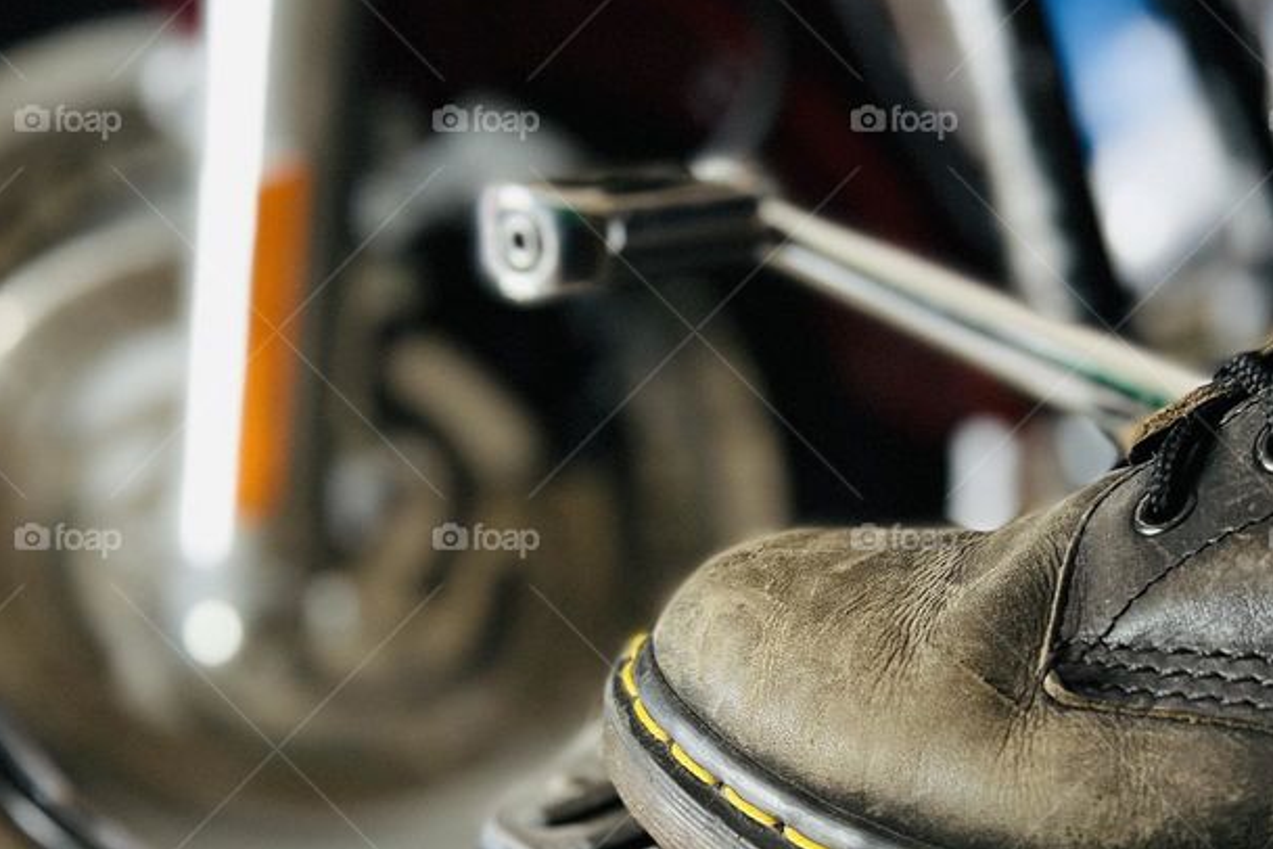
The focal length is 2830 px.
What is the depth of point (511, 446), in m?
0.95
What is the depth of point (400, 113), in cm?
92.2
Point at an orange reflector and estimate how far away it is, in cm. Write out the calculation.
Position in the image: (270, 337)
Edge pixels: (253, 521), (287, 162)
Apparent size = √((287 − 253)² + (521 − 162)²) = 361 px
True size ≈ 10.0 cm
Depth = focal length × true size ÷ apparent size = 2830 × 10.0 ÷ 361 = 78.4 cm
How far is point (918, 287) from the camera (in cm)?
72.8
